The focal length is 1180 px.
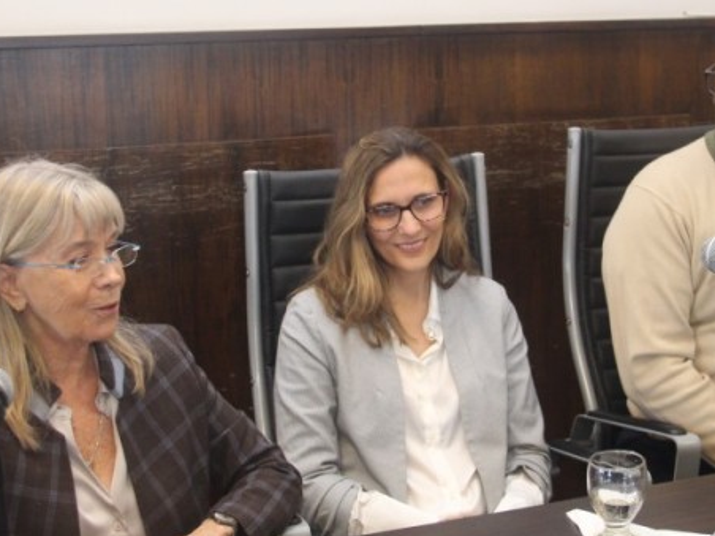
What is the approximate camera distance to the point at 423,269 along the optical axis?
2216 mm

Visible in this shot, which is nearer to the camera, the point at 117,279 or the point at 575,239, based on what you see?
the point at 117,279

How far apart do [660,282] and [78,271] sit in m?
1.13

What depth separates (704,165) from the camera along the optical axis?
2.36 m

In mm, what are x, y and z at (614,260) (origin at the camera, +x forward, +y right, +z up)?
(2330, 512, 16)

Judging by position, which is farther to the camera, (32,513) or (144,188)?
(144,188)

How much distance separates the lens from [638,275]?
7.50 feet

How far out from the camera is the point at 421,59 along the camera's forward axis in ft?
9.75

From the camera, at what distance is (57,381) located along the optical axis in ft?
5.90

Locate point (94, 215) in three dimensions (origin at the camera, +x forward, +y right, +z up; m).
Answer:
(1.75, -0.39, 0.08)

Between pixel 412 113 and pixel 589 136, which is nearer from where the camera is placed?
pixel 589 136

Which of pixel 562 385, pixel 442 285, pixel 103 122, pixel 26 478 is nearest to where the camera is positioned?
pixel 26 478

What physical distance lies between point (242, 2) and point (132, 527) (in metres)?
1.45

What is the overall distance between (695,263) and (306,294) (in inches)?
30.2

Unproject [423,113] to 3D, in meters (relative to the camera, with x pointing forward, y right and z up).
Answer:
(3.00, 0.17, 0.40)

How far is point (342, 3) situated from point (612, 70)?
77 centimetres

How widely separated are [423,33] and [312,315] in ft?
3.52

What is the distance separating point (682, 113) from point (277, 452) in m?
1.81

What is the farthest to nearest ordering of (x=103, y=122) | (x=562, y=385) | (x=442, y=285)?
(x=562, y=385), (x=103, y=122), (x=442, y=285)

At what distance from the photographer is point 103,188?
1784mm

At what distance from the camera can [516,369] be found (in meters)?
2.25

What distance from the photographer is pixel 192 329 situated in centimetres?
292

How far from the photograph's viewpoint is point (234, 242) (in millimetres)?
2894
